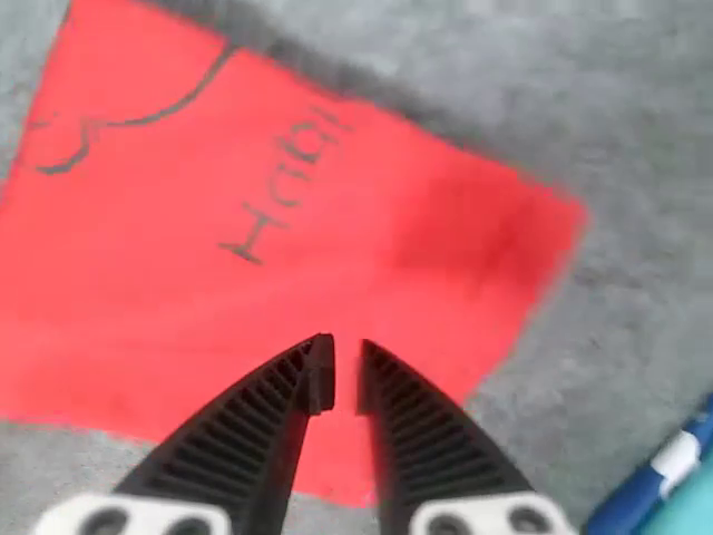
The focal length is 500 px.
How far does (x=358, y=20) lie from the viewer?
161 mm

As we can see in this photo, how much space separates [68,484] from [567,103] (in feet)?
0.860

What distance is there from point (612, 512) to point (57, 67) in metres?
0.281

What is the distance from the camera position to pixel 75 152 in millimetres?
173

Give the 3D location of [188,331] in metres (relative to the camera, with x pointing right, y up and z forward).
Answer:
(-0.071, -0.025, 0.196)

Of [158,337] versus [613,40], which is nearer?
[613,40]

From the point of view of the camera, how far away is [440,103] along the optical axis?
0.169 metres

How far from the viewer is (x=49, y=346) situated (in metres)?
0.200

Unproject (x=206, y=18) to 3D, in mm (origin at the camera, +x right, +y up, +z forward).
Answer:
(-52, 79, 161)

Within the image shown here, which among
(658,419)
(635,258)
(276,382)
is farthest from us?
(658,419)

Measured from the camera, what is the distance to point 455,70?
16.6cm

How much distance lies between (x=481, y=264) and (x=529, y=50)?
2.92 inches

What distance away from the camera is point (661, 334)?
0.198 meters

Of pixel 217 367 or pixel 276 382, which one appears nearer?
pixel 276 382

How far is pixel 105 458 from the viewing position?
0.736 ft

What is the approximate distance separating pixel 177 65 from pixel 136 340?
0.104m

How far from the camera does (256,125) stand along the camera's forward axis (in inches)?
6.72

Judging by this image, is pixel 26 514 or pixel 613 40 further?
pixel 26 514

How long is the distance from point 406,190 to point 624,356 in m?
0.111

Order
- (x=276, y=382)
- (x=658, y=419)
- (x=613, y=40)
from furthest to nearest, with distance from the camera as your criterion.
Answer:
(x=658, y=419), (x=613, y=40), (x=276, y=382)

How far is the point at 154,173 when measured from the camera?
17.6 cm

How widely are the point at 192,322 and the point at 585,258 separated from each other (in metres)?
0.151

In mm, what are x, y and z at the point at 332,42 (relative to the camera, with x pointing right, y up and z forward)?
(-12, 73, 163)
